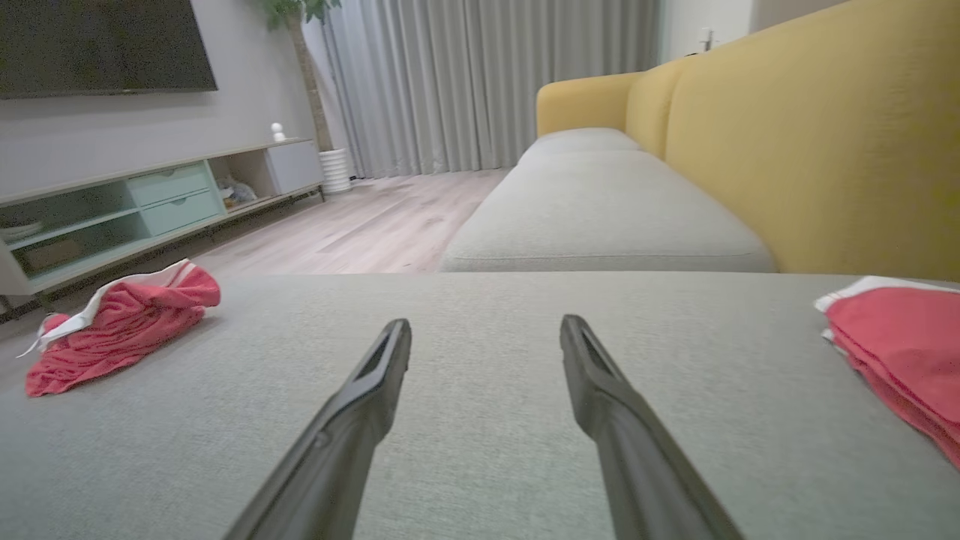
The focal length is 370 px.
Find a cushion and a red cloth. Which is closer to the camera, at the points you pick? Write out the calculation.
Cushion: at (588, 211), depth ≈ 69.5 cm
Red cloth: at (148, 313), depth ≈ 36.9 cm
Depths: 36.9 < 69.5
Closer: red cloth
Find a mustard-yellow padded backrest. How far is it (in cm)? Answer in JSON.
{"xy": [814, 130], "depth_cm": 50.4}
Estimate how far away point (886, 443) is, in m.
0.193
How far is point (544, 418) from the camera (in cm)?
23.4
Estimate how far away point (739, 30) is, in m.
1.431
